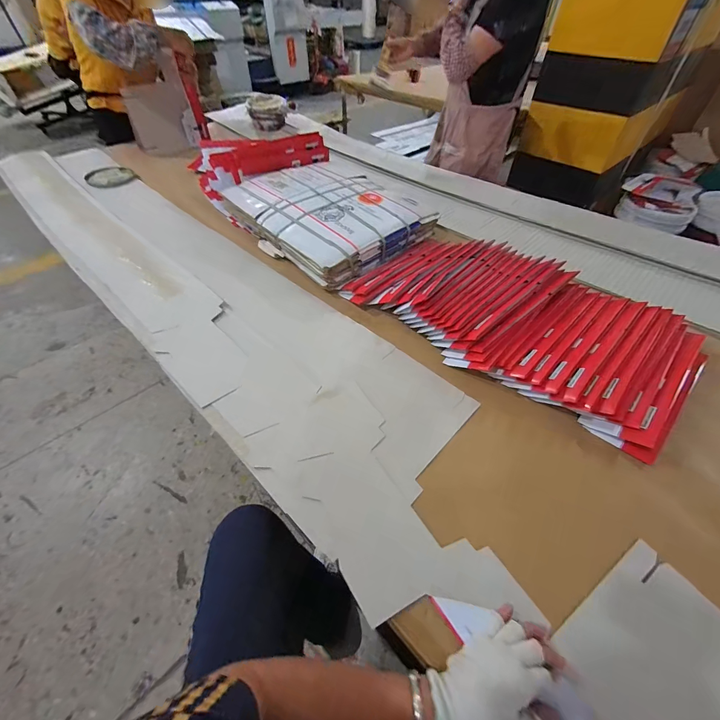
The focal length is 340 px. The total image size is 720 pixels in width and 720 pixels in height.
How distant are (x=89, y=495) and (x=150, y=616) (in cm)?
52.7

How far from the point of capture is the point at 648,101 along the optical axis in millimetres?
1592

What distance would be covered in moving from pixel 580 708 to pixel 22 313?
2836mm

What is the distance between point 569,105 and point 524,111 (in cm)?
21.6

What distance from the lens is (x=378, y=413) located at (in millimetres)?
616

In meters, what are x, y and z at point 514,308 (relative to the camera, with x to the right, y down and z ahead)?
(0.323, -0.107, 0.703)

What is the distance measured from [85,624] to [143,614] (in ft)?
0.540

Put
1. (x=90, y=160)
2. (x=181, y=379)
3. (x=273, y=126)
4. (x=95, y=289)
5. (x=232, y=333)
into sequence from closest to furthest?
(x=181, y=379)
(x=232, y=333)
(x=95, y=289)
(x=90, y=160)
(x=273, y=126)

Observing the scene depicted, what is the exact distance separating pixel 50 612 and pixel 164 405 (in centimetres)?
73.9

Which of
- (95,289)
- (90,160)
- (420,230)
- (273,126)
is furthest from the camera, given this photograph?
(273,126)

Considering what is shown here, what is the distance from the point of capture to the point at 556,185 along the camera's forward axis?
193.4cm

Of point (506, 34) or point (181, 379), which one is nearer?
point (181, 379)

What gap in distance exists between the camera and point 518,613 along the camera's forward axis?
1.389 feet

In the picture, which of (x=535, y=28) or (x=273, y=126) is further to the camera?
(x=273, y=126)

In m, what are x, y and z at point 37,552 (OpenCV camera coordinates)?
(-1.097, 0.656, 1.147)

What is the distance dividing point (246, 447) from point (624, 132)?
2.237 metres

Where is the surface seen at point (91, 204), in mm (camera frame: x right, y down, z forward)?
(-943, -545, 1183)

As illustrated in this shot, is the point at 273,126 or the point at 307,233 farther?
the point at 273,126

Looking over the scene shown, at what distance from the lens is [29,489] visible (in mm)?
1255

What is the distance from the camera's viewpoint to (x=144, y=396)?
154.2cm

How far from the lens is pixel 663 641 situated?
1.330ft

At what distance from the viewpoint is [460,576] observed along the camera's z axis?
44.8cm

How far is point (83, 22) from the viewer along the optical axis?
3.986ft
